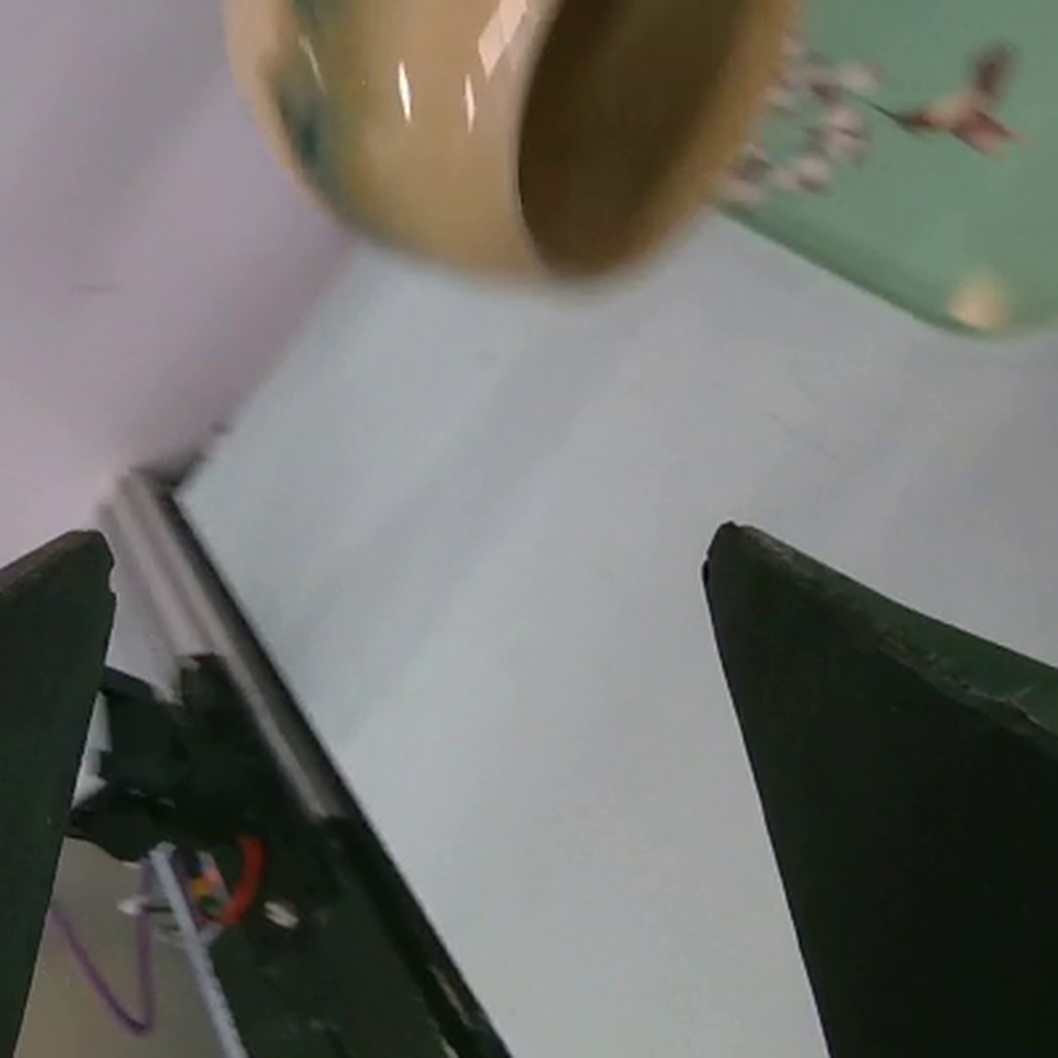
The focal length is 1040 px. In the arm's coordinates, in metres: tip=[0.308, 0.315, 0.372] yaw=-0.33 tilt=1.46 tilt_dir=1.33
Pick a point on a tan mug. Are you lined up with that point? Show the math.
Tan mug: pixel (514, 1)
Going straight down, the gripper lands at: (1000, 847)
Error right in the image: about 0.037 m, ignoring height (the point only appears left of the landing spot because of the viewpoint)
Error up in the image: about 0.070 m
Image right, in the arm's axes = (cos(yaw), sin(yaw)) = (cos(-0.33), sin(-0.33)) = (0.946, -0.324)
Image up, in the arm's axes = (-sin(yaw), cos(yaw)) = (0.324, 0.946)
Move = error right * image right + error up * image up = 0.037 * (0.946, -0.324) + 0.070 * (0.324, 0.946) = (0.058, 0.054) m
New position = tip + move = (0.308, 0.315) + (0.058, 0.054) = (0.366, 0.369) m
Distance to move = sqrt(0.058^2 + 0.054^2) = 0.079 m
Lined up (within 0.02 m)? 0.079 >= 0.02, so no
